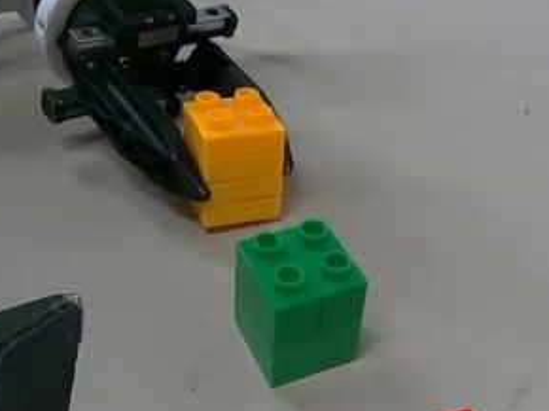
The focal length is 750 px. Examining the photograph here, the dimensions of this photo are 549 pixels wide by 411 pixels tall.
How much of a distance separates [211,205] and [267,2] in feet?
0.585

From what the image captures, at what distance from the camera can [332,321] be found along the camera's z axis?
220 mm

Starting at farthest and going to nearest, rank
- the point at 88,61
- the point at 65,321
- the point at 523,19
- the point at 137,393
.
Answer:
the point at 523,19 → the point at 88,61 → the point at 137,393 → the point at 65,321

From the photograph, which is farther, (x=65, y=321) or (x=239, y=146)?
(x=239, y=146)

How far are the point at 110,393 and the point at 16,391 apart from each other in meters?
0.153

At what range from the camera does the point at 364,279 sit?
21.7 cm

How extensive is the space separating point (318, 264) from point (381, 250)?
2.27 inches

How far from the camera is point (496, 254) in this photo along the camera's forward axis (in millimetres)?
273

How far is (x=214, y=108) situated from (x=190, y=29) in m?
0.053

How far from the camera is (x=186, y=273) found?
0.259 m

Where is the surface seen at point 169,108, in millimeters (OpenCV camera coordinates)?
(-41, -37, 290)

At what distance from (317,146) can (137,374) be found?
13.4cm

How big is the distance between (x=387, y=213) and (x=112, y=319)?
112 mm

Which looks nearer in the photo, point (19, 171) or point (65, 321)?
point (65, 321)

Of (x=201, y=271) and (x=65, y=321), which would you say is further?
(x=201, y=271)

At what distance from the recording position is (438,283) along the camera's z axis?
262 millimetres

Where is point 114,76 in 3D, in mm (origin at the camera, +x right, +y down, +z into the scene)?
(-62, -49, 288)

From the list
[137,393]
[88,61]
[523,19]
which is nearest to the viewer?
[137,393]

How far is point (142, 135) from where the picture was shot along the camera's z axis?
276 millimetres

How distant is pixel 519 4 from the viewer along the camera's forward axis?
0.432 meters

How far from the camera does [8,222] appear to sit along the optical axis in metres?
0.277

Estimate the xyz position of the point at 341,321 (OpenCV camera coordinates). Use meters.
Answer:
(0.020, 0.035, 0.222)

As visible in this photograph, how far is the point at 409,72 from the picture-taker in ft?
1.207
